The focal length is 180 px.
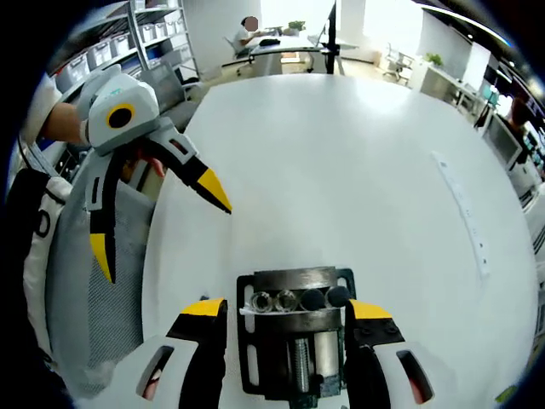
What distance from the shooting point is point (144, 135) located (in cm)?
13.3

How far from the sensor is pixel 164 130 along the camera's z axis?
14.7 centimetres

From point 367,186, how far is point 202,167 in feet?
0.770

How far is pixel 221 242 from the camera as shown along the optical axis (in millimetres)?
231

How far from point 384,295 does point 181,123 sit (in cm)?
144.9

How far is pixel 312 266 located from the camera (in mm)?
210

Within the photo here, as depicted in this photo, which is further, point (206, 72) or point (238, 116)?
point (206, 72)

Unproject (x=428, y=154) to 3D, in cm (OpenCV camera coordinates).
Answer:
(33.8, -14.4, 29.5)

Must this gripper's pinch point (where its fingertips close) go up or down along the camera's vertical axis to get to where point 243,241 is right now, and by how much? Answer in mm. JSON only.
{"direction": "up", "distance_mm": 30}

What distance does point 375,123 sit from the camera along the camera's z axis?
13.47 inches

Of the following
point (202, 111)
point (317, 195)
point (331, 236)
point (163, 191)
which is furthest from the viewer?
point (202, 111)

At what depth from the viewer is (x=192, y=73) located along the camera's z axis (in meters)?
2.201

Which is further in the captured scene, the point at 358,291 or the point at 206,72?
the point at 206,72

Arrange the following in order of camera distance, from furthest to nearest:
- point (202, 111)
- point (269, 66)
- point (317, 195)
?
point (269, 66)
point (202, 111)
point (317, 195)

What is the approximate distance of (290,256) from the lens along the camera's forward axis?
0.714 ft

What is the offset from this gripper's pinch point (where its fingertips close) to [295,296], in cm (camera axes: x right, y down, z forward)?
(0.9, 0.9, 2.5)

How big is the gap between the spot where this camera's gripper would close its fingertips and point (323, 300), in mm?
31

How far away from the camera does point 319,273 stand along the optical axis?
6.48 inches

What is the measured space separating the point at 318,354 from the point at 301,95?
54.0cm

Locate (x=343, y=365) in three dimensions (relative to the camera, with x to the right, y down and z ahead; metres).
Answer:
(0.066, 0.157, 0.136)

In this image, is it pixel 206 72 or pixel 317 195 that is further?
pixel 206 72

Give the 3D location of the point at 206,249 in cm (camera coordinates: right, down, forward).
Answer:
(-10.1, 4.3, 22.7)

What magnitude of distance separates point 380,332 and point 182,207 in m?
0.294

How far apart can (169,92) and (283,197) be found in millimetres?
1772

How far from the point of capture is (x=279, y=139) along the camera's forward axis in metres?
0.318

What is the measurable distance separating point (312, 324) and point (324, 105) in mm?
449

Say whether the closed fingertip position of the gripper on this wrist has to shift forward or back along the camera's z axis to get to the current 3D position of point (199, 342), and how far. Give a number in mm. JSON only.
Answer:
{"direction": "back", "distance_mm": 66}
